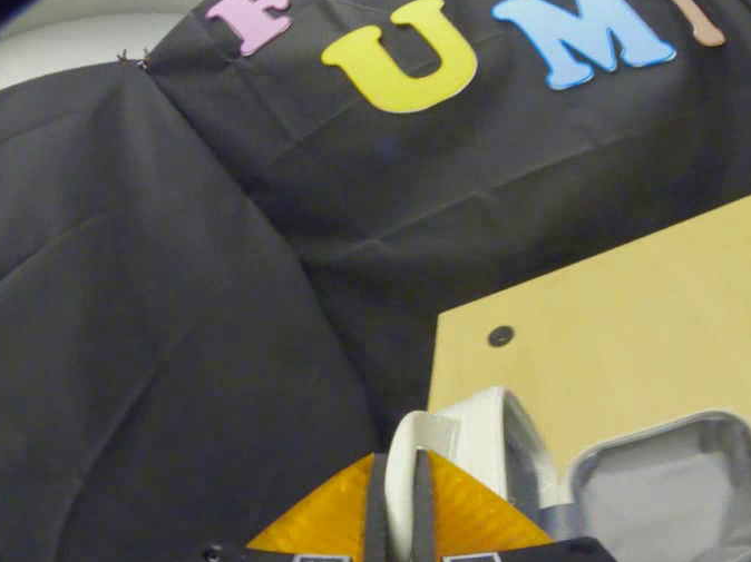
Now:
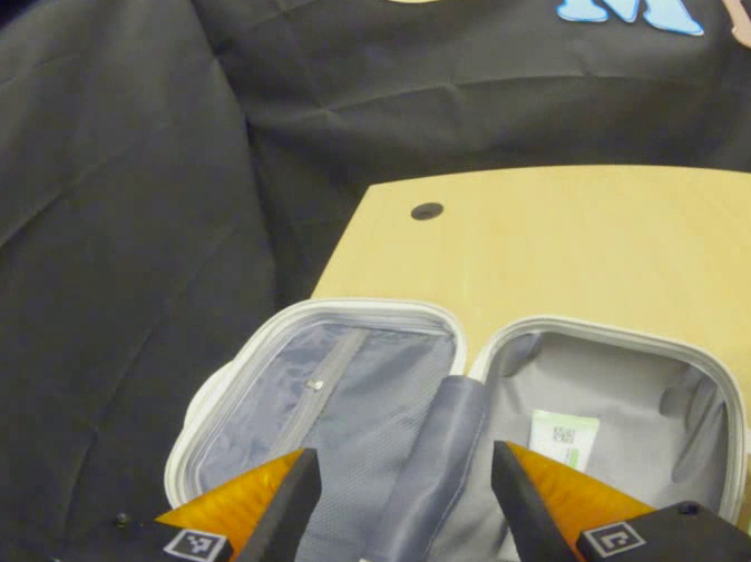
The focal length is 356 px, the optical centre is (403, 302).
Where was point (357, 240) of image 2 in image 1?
[451, 378]
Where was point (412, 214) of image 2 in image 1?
[488, 341]
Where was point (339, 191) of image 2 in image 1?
[405, 312]
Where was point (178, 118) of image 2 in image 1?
[232, 271]
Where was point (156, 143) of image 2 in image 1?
[220, 301]
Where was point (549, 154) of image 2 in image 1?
[589, 234]
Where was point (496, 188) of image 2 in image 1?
[557, 296]
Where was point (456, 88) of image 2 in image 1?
[486, 195]
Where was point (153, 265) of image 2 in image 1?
[255, 418]
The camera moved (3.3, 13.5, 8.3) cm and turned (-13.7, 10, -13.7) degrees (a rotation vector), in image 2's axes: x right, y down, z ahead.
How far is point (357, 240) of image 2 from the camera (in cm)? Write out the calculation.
In image 1: (451, 378)
Lens distortion: too large to triangulate
Estimated depth: about 63.7 cm
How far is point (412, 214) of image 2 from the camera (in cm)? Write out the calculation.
In image 1: (488, 341)
Lens distortion: too large to triangulate
Estimated depth: about 65.9 cm
